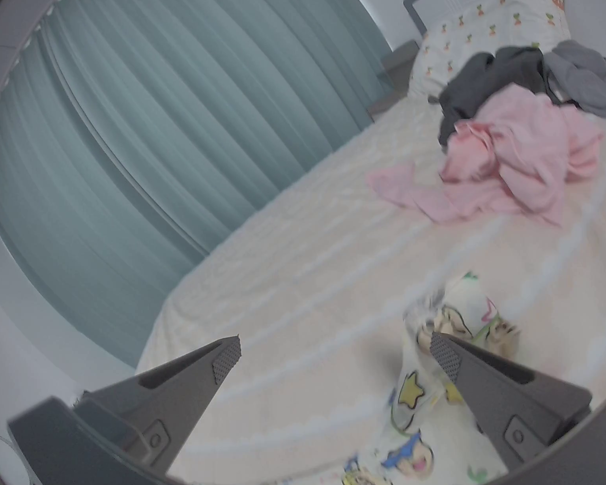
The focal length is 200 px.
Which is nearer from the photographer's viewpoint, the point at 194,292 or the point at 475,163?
the point at 475,163

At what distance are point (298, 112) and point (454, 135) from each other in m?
0.994

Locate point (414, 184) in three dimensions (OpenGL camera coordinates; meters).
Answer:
(0.175, 0.093, -0.287)

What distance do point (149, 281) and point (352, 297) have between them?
4.937 ft

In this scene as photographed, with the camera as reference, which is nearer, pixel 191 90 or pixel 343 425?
pixel 343 425

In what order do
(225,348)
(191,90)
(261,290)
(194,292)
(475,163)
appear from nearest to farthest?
(225,348), (475,163), (261,290), (194,292), (191,90)

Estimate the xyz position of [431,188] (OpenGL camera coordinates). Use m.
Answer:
(0.179, 0.075, -0.245)

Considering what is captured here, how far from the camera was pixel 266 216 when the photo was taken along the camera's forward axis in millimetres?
794

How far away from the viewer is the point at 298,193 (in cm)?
71.2

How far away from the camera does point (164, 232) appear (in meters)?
1.125

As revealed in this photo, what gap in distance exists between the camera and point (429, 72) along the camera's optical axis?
20.38 inches

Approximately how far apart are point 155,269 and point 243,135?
1003mm

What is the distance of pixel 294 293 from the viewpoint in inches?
12.92

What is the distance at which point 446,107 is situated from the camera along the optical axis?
248mm

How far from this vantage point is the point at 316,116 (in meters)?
1.028

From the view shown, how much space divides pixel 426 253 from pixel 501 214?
100mm

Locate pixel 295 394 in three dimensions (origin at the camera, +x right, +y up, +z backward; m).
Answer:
(-0.012, -0.167, -0.196)

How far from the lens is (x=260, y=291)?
0.406m

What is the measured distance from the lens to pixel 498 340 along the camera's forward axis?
9.5 cm

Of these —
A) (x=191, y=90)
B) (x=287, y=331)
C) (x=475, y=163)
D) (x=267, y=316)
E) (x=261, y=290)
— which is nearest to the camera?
(x=475, y=163)

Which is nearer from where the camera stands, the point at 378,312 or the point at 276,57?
the point at 378,312

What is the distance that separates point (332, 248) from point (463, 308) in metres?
0.232

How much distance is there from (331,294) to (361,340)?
8.5cm
